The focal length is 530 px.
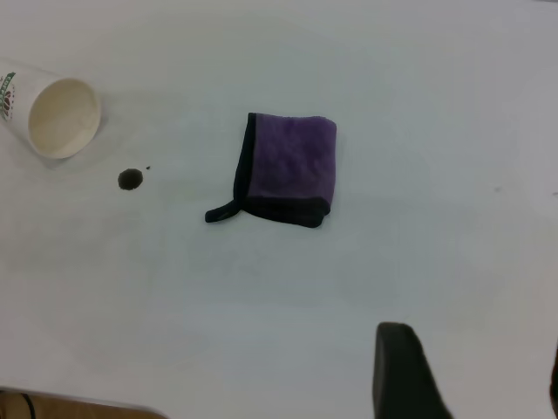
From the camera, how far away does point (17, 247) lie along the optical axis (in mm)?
534

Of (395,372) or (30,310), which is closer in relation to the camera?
(395,372)

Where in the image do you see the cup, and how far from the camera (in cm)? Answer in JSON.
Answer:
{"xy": [52, 114], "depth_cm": 57.8}

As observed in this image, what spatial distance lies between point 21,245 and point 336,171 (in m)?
0.331

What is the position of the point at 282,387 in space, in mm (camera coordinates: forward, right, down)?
(461, 7, 150)

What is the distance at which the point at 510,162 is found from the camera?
0.572 metres

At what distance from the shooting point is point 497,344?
475 mm

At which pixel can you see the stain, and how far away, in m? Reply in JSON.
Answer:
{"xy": [129, 179], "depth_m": 0.572}

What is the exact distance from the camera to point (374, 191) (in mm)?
558

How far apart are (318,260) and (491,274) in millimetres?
164

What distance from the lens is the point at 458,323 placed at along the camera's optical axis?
0.485 metres

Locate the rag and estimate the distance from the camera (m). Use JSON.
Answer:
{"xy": [288, 167], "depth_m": 0.552}

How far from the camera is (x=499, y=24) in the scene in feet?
2.223

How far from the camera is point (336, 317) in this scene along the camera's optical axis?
49.0 cm

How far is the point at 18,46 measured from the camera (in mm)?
677

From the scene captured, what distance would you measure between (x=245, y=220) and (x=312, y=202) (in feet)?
0.235

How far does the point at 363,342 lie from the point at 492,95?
33.7 centimetres

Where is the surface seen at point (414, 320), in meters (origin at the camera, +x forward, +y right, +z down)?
(0.487, 0.128, 0.098)

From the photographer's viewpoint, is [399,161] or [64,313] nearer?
[64,313]

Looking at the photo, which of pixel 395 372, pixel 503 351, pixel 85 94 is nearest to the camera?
pixel 395 372
